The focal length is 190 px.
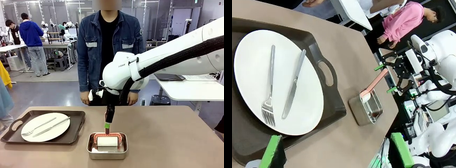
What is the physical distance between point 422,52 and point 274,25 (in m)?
0.461

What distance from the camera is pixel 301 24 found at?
620mm

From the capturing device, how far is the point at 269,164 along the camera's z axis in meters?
0.100

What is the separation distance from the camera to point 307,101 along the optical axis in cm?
46.3

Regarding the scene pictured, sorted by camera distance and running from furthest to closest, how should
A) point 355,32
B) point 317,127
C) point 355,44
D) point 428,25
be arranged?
point 428,25
point 355,32
point 355,44
point 317,127

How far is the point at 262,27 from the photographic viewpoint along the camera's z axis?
411 mm

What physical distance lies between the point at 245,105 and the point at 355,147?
0.382 metres

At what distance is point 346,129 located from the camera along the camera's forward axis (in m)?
0.588

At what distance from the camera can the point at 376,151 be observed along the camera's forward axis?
707mm

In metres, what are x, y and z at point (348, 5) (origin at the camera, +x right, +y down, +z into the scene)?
(0.039, -0.603, 1.375)

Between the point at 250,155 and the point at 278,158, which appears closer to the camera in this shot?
the point at 278,158

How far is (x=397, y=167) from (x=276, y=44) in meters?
0.415

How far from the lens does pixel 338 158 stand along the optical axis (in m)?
0.492

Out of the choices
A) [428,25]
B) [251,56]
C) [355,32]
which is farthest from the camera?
[428,25]

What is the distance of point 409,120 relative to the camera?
82.48 inches

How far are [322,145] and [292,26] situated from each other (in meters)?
0.370

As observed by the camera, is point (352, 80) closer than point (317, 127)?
No

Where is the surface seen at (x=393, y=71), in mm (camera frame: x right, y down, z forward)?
(587, -147, 2228)

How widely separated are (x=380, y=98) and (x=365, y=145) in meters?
0.390

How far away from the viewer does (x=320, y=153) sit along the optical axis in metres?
0.442

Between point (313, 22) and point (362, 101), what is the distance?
347mm

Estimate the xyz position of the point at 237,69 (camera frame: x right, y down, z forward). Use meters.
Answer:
(-0.196, -0.028, 0.314)

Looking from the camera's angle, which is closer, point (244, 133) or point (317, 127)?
point (244, 133)
